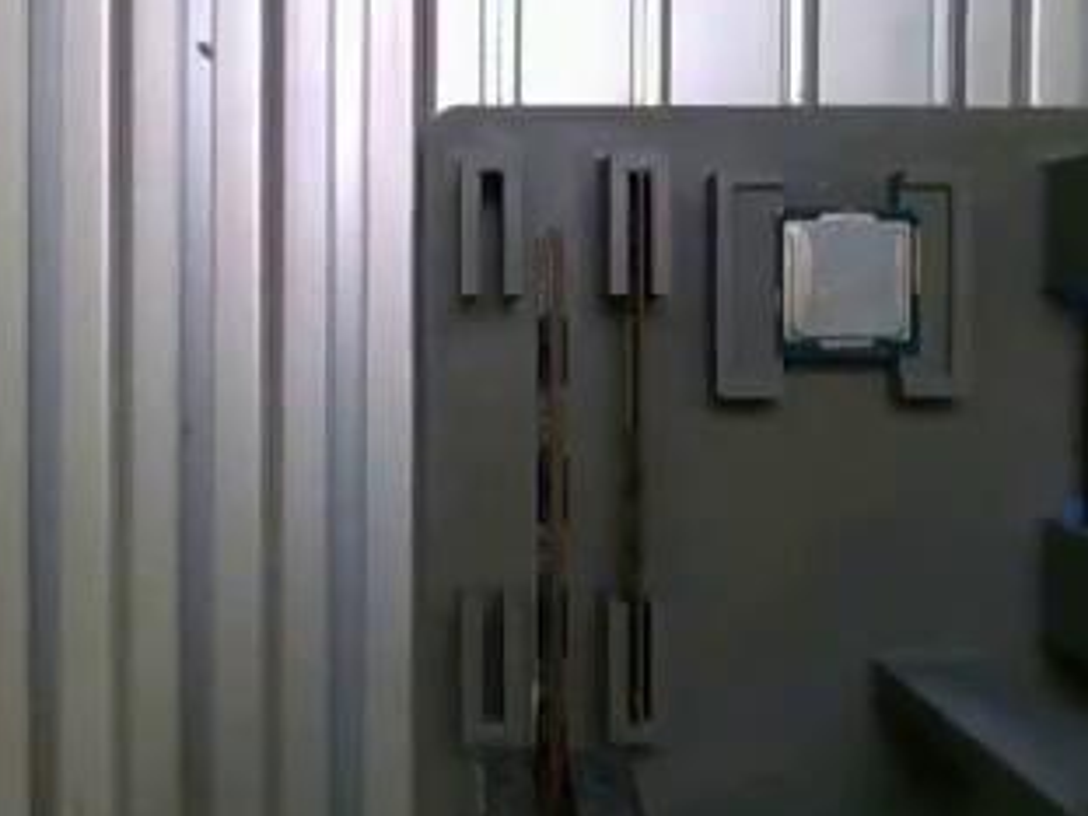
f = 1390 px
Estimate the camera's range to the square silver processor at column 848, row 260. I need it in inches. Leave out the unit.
13.5
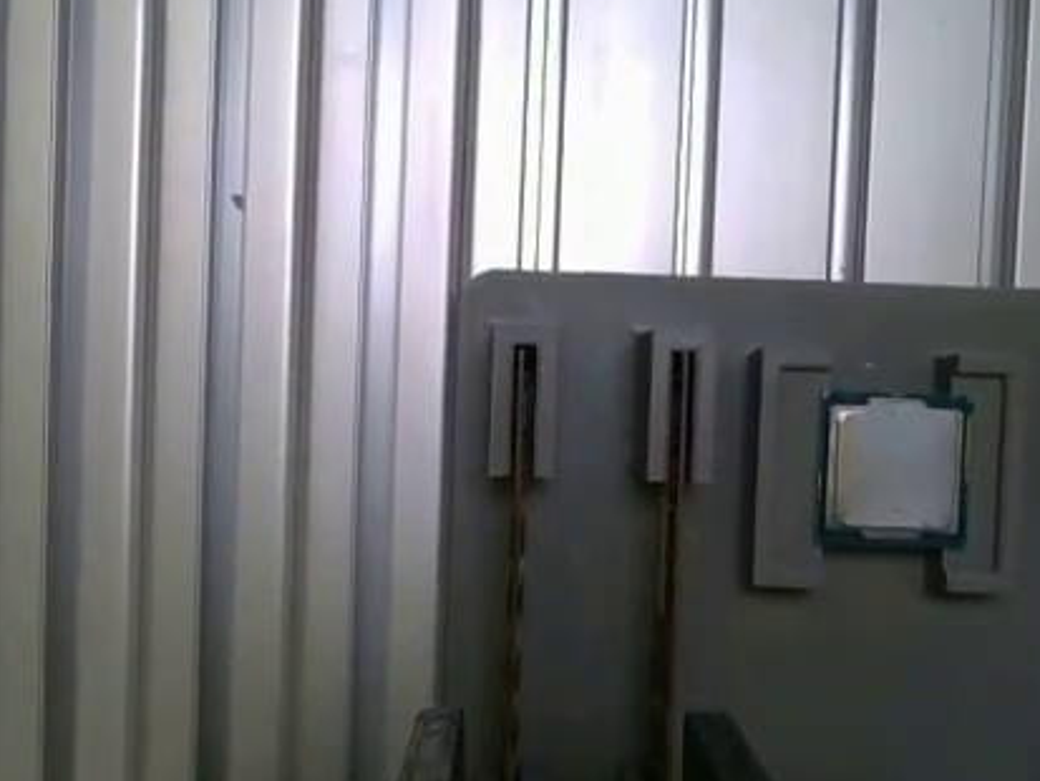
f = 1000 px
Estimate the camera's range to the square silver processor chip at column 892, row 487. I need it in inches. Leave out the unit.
9.3
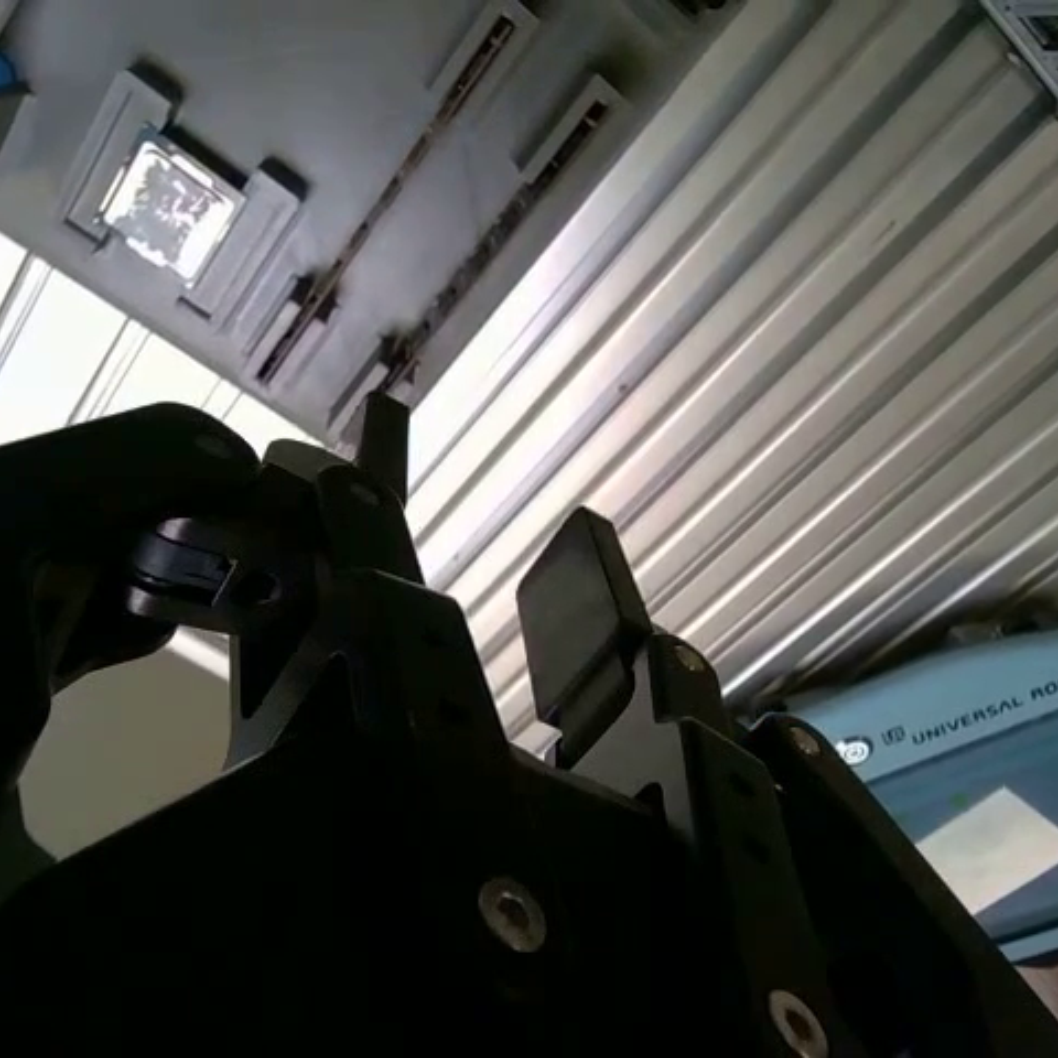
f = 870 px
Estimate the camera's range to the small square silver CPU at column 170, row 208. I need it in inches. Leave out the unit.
11.0
